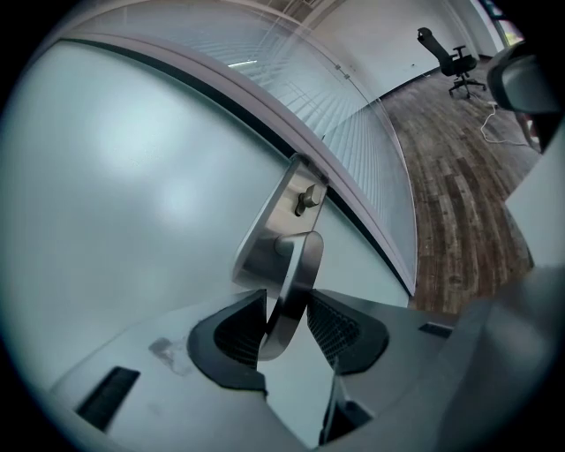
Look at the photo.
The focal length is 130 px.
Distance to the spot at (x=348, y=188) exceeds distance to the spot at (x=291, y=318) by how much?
About 12.4 cm
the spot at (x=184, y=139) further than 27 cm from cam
No
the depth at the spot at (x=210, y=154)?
About 13.1 cm
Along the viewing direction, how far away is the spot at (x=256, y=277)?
About 13.4 cm
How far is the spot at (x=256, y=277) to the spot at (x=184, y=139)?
About 17.5 cm
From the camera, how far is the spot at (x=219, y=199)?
About 13.3 cm
